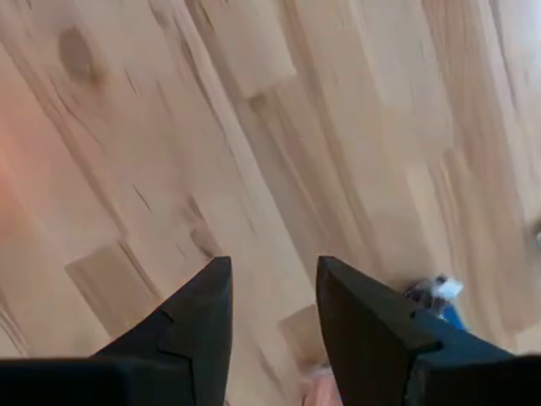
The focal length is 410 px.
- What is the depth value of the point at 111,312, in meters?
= 0.251
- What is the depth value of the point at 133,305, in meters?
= 0.254
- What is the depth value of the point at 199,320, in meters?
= 0.069
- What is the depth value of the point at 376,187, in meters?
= 0.277
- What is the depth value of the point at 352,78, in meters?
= 0.256
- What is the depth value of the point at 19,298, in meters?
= 0.234
